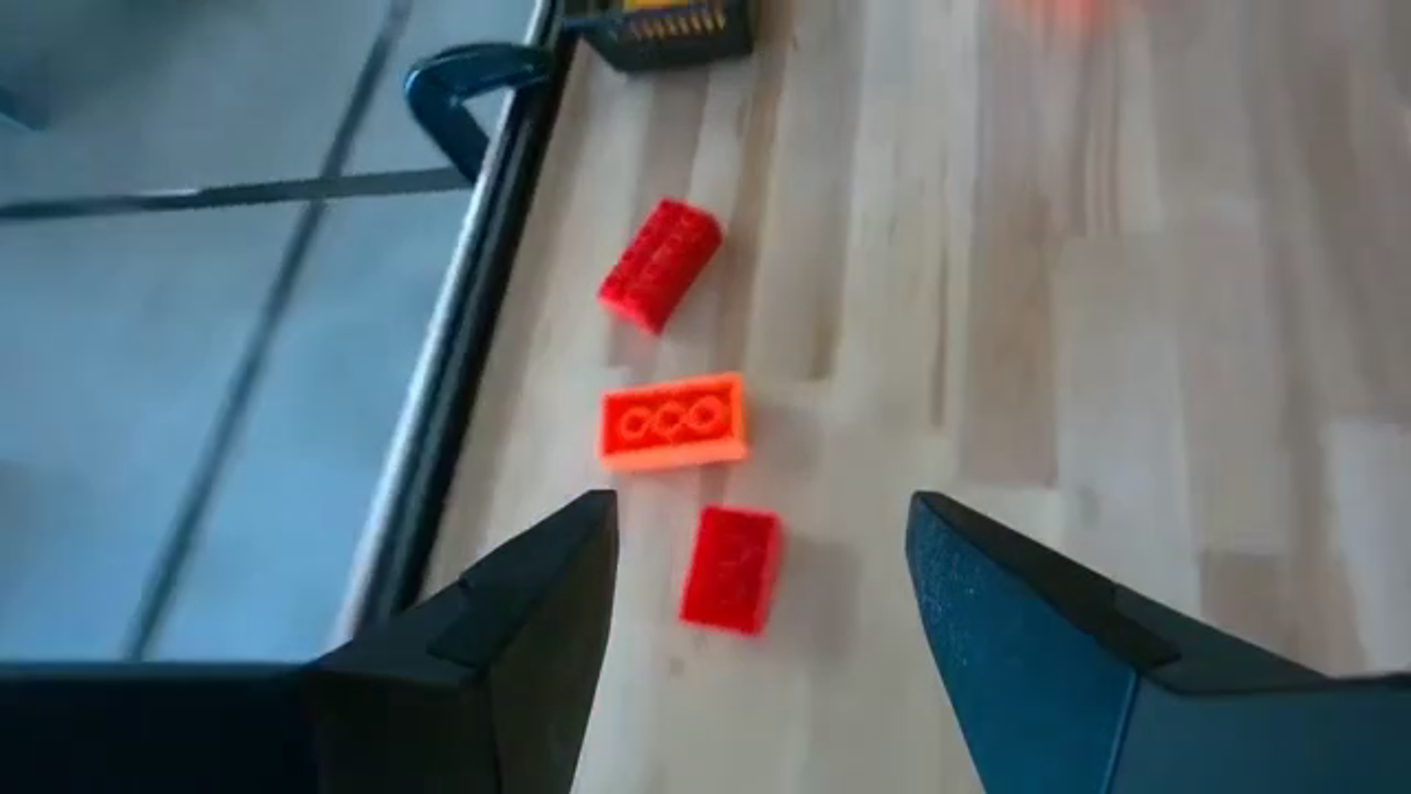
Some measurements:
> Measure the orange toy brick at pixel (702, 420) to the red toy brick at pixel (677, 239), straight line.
3.7 in.
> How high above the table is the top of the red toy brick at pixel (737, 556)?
0.9 in.
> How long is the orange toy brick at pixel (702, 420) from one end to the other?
2.6 in.
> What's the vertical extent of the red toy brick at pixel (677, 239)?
0.9 in.
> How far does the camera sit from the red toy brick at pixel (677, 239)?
13.7 in.
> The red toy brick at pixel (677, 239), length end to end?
2.5 in.
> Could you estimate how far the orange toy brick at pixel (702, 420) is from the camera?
12.3 in.
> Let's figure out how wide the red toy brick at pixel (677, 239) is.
1.4 in.
